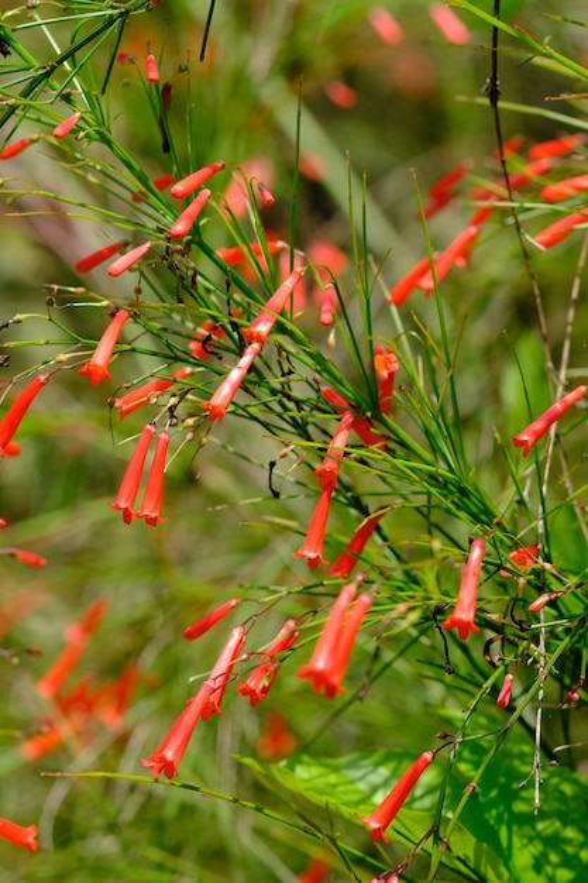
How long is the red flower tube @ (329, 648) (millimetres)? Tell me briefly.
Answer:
around 25 mm
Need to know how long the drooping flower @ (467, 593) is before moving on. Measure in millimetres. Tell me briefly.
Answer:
I make the drooping flower @ (467, 593) about 24 mm.
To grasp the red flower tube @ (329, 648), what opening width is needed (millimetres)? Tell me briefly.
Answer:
8 mm, roughly.
